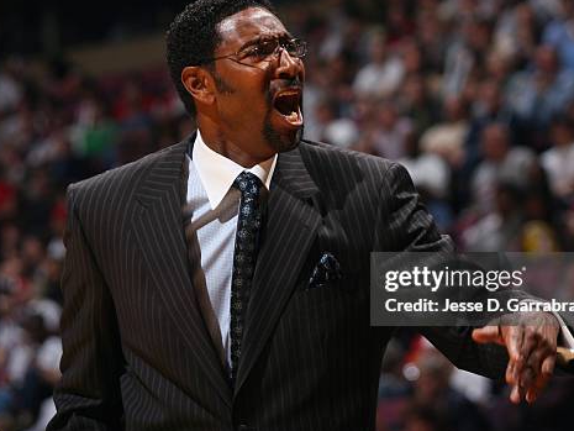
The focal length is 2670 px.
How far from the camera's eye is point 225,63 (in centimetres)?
460

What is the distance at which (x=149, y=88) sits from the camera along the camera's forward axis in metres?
26.8

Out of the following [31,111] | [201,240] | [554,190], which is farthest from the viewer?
[31,111]

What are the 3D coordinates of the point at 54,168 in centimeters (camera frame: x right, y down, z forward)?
(-201, -41, 2314)

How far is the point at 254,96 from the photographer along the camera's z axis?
15.0 ft

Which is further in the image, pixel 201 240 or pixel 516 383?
pixel 201 240

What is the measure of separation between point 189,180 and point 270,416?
59 cm

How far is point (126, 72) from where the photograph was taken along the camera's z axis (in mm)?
29302

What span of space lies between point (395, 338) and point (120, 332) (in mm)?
8516

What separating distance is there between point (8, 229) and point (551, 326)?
56.5 ft

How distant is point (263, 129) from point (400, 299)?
419mm

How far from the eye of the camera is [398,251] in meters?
4.49

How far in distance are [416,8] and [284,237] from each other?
18227mm

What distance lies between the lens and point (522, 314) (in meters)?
4.09

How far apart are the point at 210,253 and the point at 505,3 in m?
15.3

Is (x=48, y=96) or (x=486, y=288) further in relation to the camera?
(x=48, y=96)

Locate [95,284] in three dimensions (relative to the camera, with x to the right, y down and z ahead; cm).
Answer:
(-34, 12, 470)

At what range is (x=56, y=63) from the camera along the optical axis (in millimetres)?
28774

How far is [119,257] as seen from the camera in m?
4.66

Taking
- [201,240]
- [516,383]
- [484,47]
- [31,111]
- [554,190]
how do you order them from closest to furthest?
1. [516,383]
2. [201,240]
3. [554,190]
4. [484,47]
5. [31,111]

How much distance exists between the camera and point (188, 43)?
15.5ft

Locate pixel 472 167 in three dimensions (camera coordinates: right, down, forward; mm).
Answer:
(1121, -292, 16149)

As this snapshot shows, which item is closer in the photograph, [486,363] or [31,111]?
[486,363]
